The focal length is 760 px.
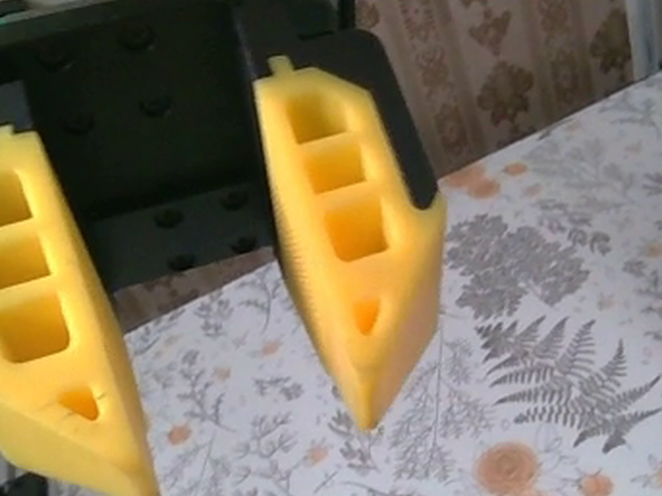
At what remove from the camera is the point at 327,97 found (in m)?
0.14

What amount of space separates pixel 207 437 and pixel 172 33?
1.603 ft

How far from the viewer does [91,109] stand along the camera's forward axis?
0.514ft

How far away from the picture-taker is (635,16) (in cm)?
82.7

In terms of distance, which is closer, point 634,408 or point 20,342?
point 20,342

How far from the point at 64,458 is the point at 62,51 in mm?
77

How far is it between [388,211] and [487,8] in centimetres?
71.5

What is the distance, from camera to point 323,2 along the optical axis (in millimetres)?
157

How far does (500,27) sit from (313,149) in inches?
28.49

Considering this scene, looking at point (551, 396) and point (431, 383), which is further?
point (431, 383)

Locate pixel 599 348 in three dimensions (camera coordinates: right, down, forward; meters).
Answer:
(0.190, 0.071, 0.523)

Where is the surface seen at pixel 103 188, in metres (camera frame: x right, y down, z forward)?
(-0.050, -0.013, 0.169)

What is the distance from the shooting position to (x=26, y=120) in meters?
0.14

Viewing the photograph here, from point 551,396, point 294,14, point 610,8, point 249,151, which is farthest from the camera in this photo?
point 610,8

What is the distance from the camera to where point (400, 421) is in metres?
0.54

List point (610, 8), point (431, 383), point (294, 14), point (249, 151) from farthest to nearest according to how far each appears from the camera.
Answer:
point (610, 8) > point (431, 383) > point (249, 151) > point (294, 14)

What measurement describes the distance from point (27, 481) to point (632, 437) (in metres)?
0.47

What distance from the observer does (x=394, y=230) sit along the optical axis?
0.427 feet

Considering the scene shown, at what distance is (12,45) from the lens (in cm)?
14.5

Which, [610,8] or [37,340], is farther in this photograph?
[610,8]

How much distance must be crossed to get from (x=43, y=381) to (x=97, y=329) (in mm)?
11

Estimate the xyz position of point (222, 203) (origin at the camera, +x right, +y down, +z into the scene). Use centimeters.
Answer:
(-2.5, -1.0, 18.0)

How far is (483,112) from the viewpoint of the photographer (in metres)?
0.84
